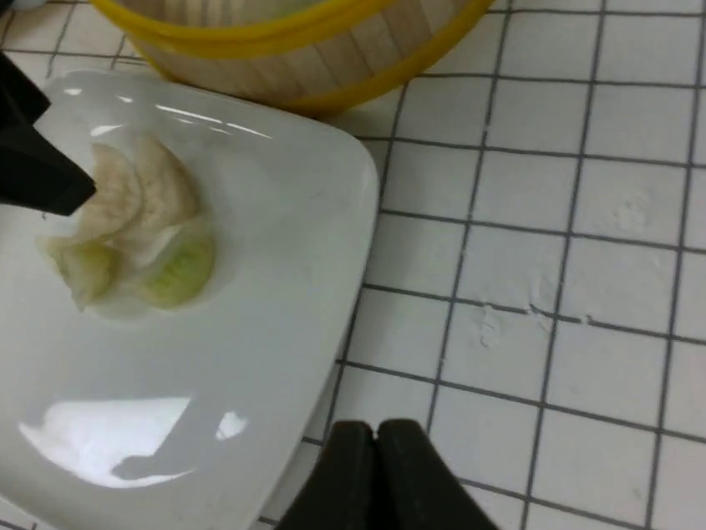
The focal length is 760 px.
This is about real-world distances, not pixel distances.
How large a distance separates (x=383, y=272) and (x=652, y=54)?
0.166 metres

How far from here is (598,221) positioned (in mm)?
348

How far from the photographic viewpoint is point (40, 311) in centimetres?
43.0

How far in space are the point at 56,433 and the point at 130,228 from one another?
115 millimetres

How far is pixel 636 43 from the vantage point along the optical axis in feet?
1.224

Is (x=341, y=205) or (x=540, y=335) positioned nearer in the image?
(x=540, y=335)

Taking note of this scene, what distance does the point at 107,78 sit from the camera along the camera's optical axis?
1.468ft

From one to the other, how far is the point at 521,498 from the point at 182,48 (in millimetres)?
264

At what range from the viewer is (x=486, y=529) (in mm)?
82

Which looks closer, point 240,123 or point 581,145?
point 581,145

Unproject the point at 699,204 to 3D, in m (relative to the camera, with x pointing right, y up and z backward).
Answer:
(0.153, 0.027, -0.337)

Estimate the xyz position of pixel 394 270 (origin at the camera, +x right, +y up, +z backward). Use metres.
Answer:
(0.021, -0.003, -0.372)

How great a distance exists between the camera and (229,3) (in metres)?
0.428

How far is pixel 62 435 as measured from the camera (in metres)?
0.398

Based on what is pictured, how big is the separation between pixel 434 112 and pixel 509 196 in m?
0.064

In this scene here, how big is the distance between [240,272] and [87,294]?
8.3cm

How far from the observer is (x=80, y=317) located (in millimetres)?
420

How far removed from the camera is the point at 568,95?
375 mm

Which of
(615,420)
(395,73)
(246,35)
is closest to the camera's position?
(615,420)

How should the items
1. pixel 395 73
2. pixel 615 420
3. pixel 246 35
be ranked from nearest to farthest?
pixel 615 420 → pixel 246 35 → pixel 395 73

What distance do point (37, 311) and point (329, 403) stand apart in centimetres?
18.7

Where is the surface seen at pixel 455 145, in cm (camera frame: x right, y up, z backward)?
(5.2, 6.0, -38.5)
